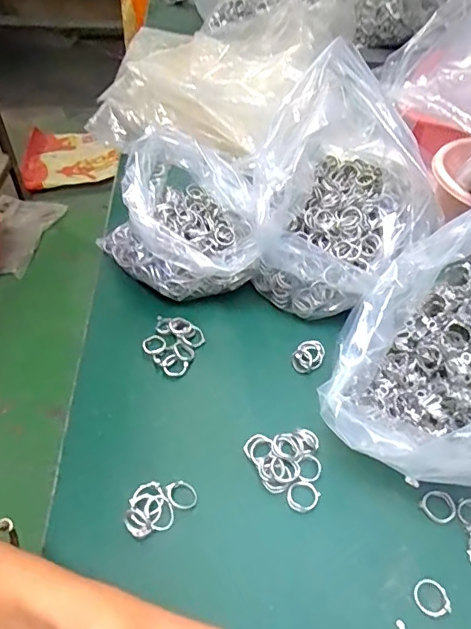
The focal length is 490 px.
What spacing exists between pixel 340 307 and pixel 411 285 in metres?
0.108

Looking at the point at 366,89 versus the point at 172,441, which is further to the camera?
the point at 366,89

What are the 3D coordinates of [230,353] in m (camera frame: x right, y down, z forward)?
(-0.005, 0.035, 0.444)

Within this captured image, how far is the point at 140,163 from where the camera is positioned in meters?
0.469

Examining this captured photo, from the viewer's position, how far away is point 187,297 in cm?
47.2

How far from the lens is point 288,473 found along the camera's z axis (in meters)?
0.363

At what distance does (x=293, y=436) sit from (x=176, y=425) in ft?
0.301

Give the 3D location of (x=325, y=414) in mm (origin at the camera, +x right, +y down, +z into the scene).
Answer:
(63, 69, 343)

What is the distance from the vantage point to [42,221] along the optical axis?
1.571 metres

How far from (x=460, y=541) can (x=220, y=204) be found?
0.351 m

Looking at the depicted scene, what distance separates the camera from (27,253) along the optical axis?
4.776 feet

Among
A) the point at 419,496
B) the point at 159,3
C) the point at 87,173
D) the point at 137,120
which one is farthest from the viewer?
the point at 87,173

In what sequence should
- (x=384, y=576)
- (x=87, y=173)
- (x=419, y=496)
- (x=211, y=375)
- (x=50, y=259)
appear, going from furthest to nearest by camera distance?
(x=87, y=173) > (x=50, y=259) > (x=211, y=375) > (x=419, y=496) > (x=384, y=576)

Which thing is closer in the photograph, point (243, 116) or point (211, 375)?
point (211, 375)

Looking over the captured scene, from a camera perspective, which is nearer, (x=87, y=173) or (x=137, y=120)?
(x=137, y=120)

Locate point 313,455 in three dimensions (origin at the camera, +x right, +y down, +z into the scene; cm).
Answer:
(6.0, 10.7, 37.6)

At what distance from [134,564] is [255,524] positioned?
85 mm

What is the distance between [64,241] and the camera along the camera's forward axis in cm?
153.3

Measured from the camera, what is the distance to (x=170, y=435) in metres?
0.382

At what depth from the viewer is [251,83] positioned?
77.5cm

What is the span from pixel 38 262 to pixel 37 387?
38.8 cm

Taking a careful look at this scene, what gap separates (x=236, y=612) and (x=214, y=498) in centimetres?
7.2

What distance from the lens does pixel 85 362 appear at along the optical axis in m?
0.428
